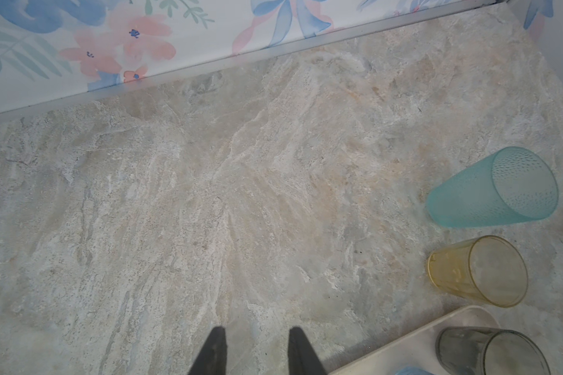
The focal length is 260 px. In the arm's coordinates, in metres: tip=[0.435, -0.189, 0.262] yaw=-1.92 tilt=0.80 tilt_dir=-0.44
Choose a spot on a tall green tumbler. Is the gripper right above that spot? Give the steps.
Tall green tumbler: at (505, 190)
Where the gripper would land: (242, 298)
Gap right in the image ≈ 0.286 m
Gap up in the image ≈ 0.108 m
Image right, in the arm's axes = (cos(yaw), sin(yaw)) = (cos(-1.92), sin(-1.92)) = (-0.342, -0.940)
Image up, in the arm's axes = (-sin(yaw), cos(yaw)) = (0.940, -0.342)
Move = gap right × image right + gap up × image up = 0.286 × (-0.342, -0.940) + 0.108 × (0.940, -0.342) = (0.004, -0.306) m
Goal = tip + move = (0.435, -0.189) + (0.004, -0.306) = (0.439, -0.495) m
Length of the move = √(0.004² + (-0.306)²) = 0.306 m
Lined up (within 0.02 m)? 0.306 ≥ 0.02, so no
